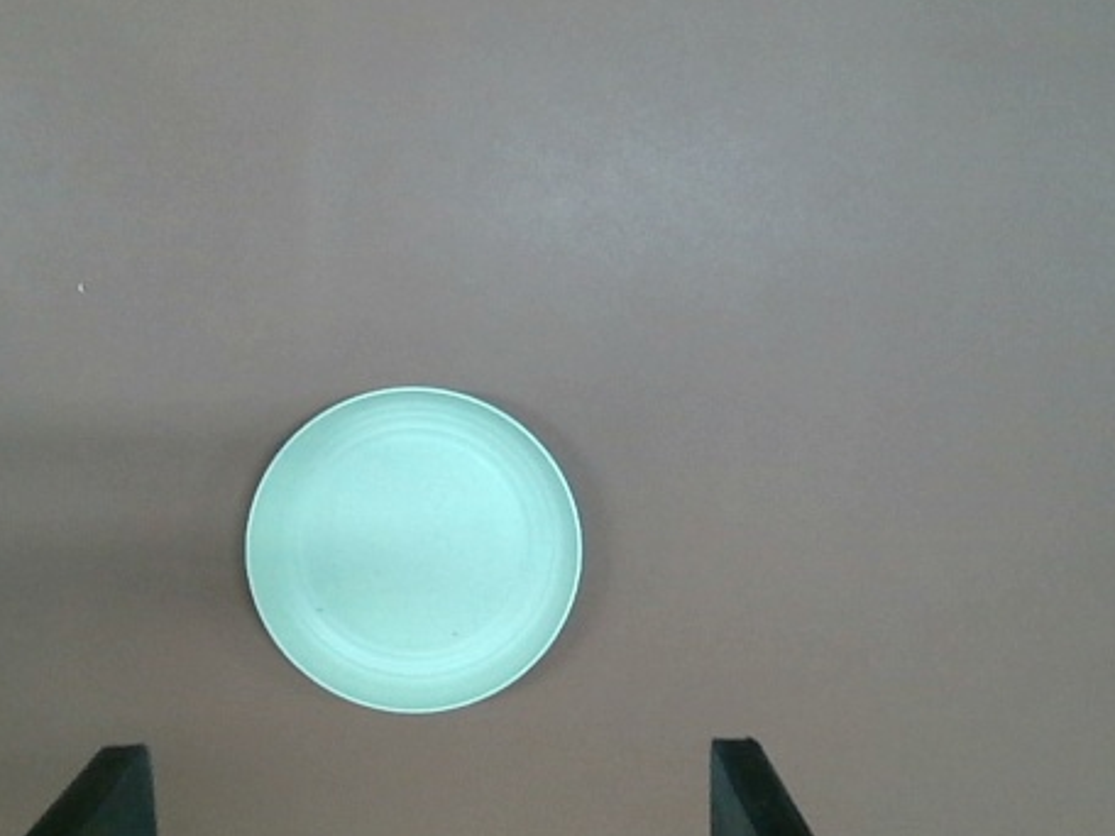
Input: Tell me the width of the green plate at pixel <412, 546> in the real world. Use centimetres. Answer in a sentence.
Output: The green plate at pixel <412, 546> is approximately 22.6 centimetres in width.
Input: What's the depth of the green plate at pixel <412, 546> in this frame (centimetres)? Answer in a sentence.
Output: The green plate at pixel <412, 546> sits 64.7 centimetres from the camera.
